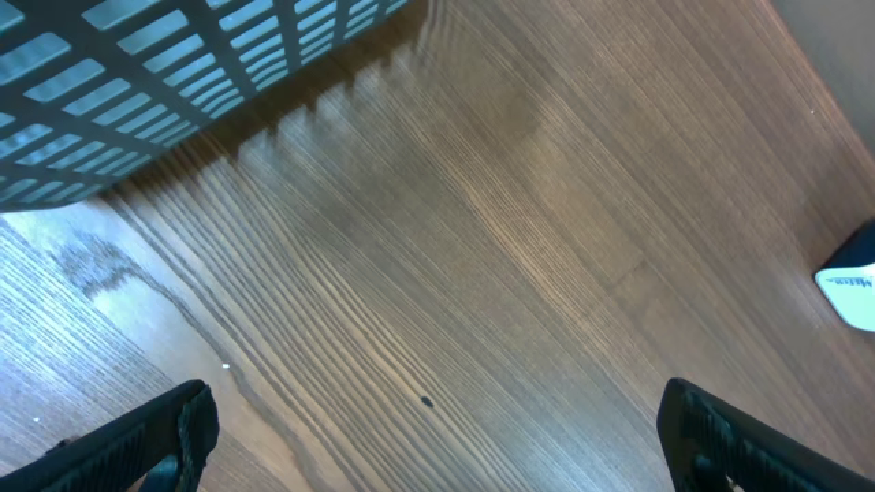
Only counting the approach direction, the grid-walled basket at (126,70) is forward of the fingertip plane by 12.2 centimetres.
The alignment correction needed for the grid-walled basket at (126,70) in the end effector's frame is 12.7 centimetres to the left and 5.8 centimetres up.
